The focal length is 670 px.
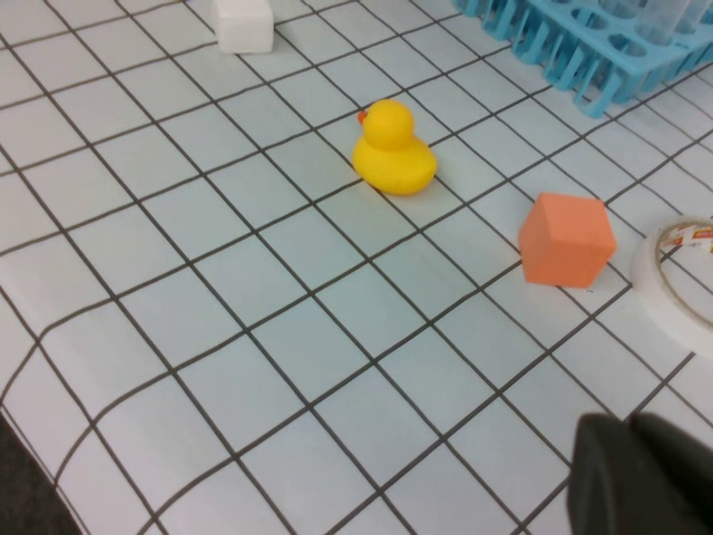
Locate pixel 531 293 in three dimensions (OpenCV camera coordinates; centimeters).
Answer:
(10.3, 1.1, 37.7)

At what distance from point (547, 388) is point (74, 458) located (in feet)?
0.733

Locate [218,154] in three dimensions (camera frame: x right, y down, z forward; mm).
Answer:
(-75, -71, 396)

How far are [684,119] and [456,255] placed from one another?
0.260m

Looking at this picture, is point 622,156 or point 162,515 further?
point 622,156

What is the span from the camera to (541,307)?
373mm

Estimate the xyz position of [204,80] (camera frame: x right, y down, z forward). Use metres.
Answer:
(-0.091, -0.124, 0.432)

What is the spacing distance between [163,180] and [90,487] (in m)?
0.171

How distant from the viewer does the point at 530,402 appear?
33.4 centimetres

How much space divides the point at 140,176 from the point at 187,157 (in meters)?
0.030

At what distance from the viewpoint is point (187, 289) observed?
1.098ft

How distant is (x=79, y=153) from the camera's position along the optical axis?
37.6 centimetres

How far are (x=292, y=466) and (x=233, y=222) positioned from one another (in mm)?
140

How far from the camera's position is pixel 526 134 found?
0.466 metres

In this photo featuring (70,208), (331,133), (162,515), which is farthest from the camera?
(331,133)

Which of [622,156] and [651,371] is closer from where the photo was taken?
[651,371]

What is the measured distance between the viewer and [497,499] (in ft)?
0.983

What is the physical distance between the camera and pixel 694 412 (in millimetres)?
352

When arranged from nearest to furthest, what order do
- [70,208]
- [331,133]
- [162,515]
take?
1. [162,515]
2. [70,208]
3. [331,133]

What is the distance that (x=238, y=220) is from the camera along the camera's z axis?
0.368m

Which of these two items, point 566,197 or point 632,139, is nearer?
point 566,197

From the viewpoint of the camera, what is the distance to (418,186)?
1.297 feet

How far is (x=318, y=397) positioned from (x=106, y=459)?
94 mm
